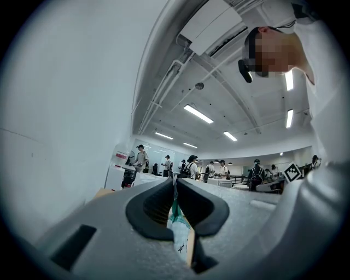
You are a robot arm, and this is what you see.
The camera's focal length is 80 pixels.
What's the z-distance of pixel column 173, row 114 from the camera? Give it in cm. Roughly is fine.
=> 428 cm
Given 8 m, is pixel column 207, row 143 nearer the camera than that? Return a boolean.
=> True
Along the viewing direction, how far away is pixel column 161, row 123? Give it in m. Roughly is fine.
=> 5.66 m
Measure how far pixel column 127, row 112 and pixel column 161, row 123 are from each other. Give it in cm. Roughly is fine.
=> 418 cm
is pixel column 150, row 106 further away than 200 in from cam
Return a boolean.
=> False
